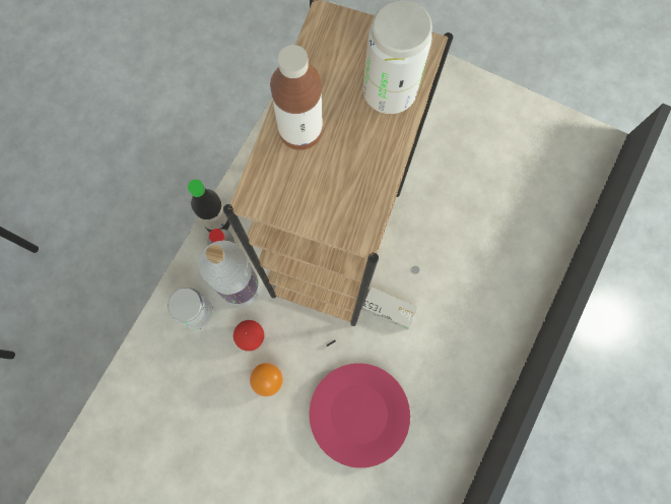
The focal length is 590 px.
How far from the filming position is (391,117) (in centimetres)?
75.2

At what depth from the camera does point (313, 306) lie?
1.288 metres

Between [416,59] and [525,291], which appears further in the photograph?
[525,291]

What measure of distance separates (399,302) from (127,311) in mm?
1161

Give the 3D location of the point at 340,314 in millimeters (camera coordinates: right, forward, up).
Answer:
(11, 1284, -135)

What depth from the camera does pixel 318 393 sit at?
1.240m

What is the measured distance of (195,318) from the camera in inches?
46.70

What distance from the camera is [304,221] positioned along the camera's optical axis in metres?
0.718

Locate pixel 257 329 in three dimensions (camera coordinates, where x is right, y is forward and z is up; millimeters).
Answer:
(-164, 1236, -163)

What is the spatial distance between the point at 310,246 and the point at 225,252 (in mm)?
237

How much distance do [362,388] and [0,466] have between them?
140.1cm

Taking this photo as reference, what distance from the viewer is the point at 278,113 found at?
2.181 ft

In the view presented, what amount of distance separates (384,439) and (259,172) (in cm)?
72.1

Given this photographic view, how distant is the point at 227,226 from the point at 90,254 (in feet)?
3.261

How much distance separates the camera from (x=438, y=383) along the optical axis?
4.155ft

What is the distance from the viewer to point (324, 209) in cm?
72.1

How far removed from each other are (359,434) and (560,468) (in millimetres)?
1024

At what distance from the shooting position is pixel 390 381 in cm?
124.9

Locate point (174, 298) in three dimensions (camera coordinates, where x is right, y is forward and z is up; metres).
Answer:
(-0.326, 1.184, -0.093)

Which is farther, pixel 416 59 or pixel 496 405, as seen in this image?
pixel 496 405
